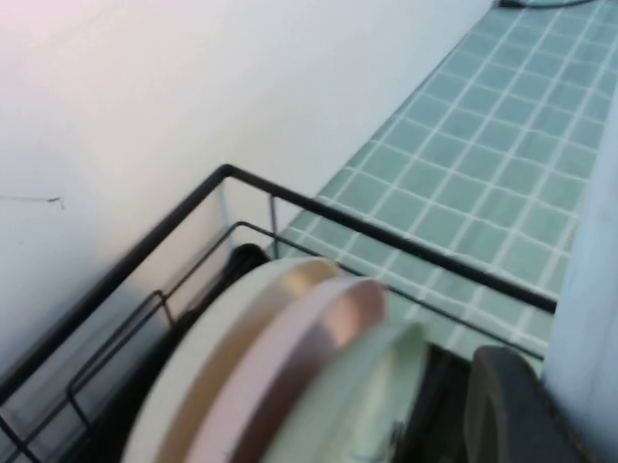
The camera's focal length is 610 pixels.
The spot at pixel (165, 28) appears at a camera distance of 36 cm.
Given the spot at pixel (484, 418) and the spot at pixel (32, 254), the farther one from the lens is the spot at pixel (32, 254).
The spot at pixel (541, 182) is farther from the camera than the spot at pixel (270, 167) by 14 cm.
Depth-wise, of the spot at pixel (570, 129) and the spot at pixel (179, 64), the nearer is the spot at pixel (179, 64).
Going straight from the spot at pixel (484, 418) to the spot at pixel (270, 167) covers 44 cm.
